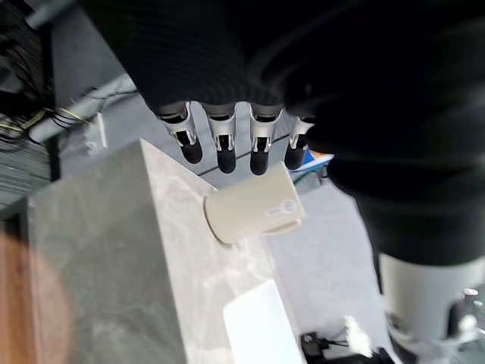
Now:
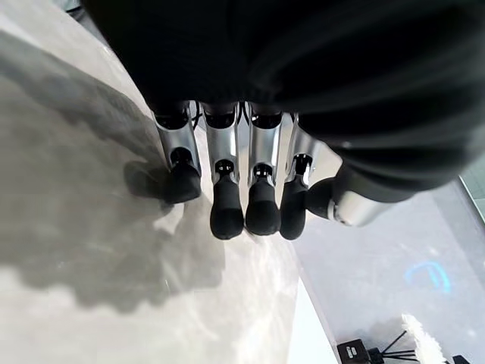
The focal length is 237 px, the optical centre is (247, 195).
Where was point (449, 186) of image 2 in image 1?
hidden
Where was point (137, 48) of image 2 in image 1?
on the gripper
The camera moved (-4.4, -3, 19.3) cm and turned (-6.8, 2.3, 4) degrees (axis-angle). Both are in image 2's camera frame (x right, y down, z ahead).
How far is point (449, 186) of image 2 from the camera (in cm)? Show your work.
Same point in image 1: hidden, so can't triangulate
Depth by eye ≈ 42.5 cm
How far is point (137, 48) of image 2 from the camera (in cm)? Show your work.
Same point in image 1: it moves with the camera, so can't triangulate
Depth by eye ≈ 6.2 cm
